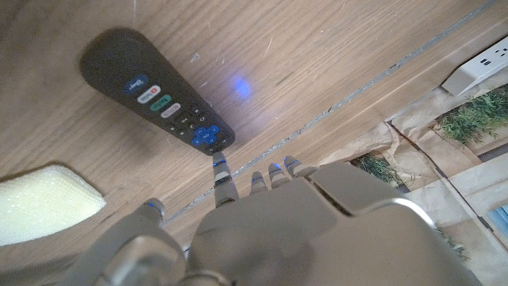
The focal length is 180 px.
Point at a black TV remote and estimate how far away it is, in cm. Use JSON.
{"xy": [125, 68], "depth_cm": 10.3}
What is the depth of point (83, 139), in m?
0.141
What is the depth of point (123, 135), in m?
0.154
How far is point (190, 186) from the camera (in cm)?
28.4
